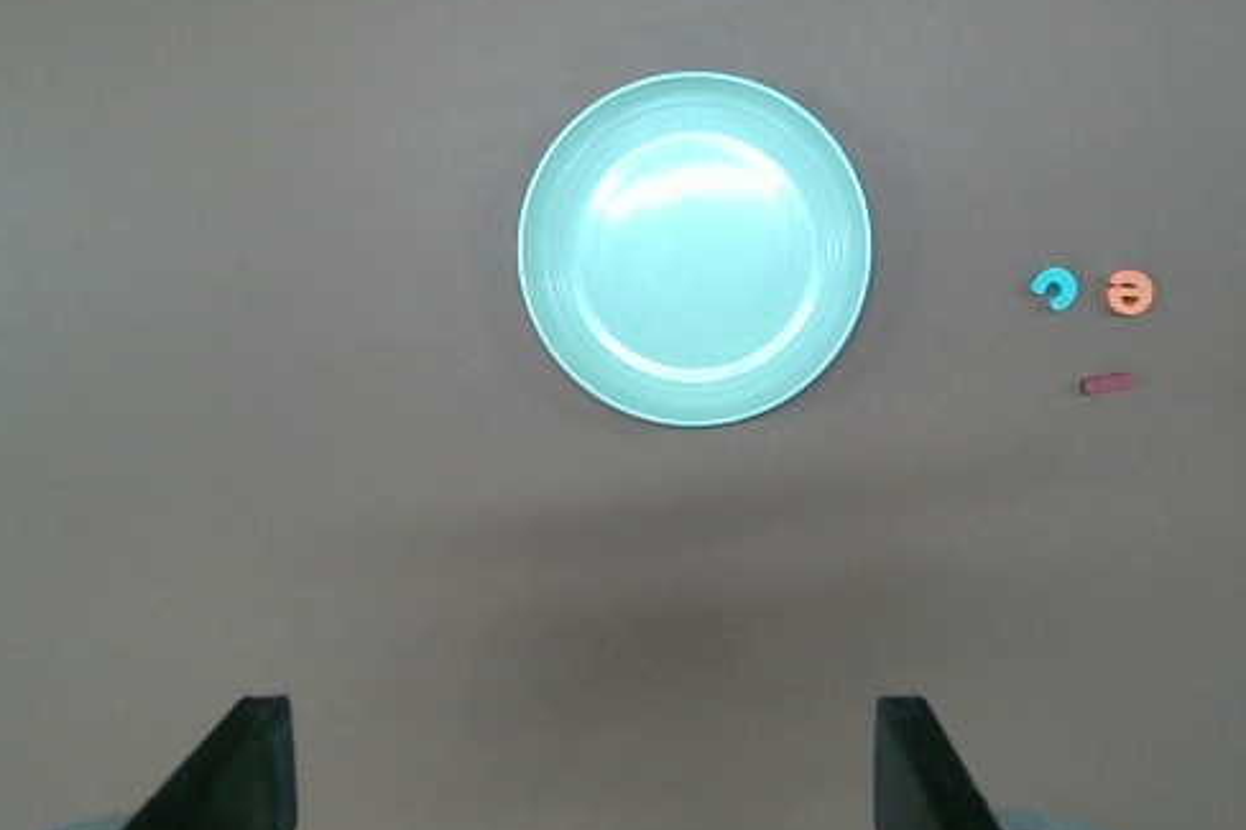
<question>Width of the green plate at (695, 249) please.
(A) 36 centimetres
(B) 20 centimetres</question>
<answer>(B)</answer>
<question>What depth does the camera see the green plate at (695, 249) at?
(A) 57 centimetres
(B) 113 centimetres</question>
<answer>(A)</answer>
